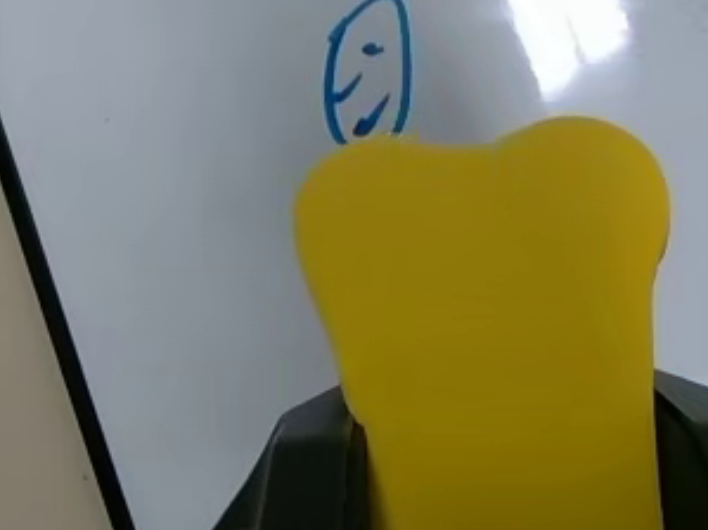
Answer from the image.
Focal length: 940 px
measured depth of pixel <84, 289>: 198 mm.
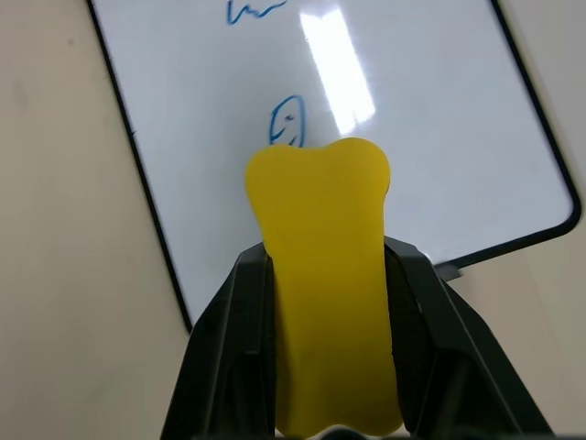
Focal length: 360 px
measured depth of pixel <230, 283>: 75 mm.
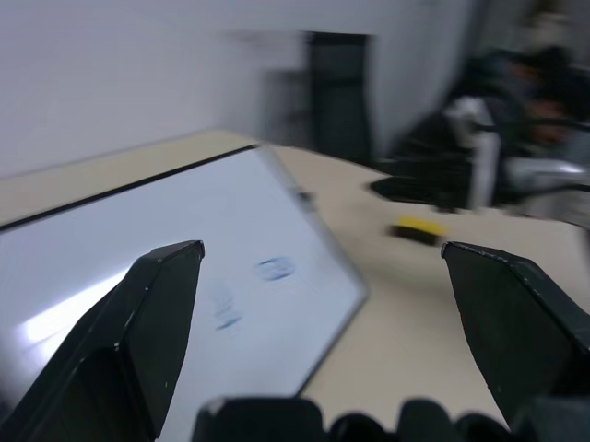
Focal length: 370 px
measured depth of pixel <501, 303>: 76 mm.
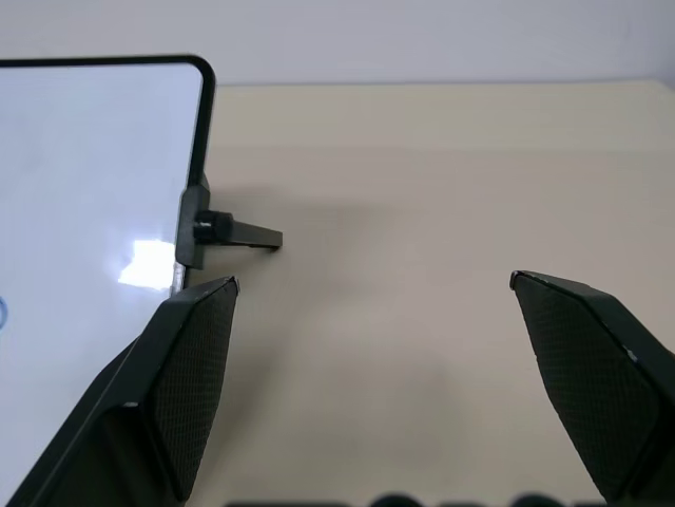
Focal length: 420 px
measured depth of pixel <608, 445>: 68 mm.
